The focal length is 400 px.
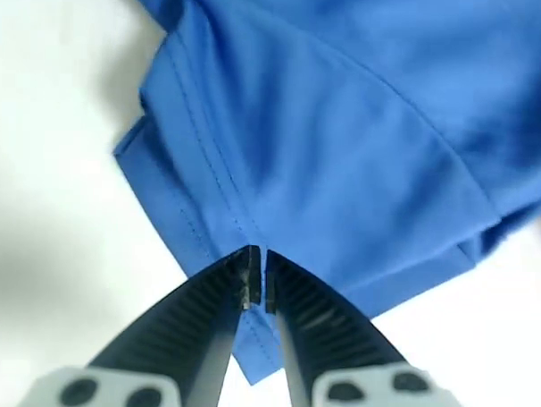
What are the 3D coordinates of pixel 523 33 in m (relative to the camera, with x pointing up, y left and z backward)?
(0.063, -0.095, -0.148)

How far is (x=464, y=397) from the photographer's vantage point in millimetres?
184

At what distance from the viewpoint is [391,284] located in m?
0.165

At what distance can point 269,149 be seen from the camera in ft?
0.486

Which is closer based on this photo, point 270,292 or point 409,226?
point 270,292

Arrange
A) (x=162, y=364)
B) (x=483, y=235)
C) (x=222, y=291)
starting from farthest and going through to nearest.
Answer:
(x=483, y=235) > (x=222, y=291) > (x=162, y=364)

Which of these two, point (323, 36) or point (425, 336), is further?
point (425, 336)

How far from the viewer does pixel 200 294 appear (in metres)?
0.106

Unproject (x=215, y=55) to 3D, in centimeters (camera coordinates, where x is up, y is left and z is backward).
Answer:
(5.2, 1.9, -14.2)

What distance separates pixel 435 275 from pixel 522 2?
10.9cm

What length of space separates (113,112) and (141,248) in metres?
0.052

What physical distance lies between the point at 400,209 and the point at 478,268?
46 millimetres

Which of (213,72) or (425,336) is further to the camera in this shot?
(425,336)

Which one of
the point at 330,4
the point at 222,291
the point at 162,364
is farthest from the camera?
the point at 330,4

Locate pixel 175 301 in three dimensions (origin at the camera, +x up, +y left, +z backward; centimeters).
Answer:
(-2.5, 2.4, -10.2)

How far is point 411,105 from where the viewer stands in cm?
15.1

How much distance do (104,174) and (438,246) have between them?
0.429 feet

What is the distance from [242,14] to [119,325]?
5.01 inches

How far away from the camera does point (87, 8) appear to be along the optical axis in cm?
13.6

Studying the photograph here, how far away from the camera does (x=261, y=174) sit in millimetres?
150

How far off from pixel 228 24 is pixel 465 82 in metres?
0.091

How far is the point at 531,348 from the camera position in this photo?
0.589 ft

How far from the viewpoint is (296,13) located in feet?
0.457
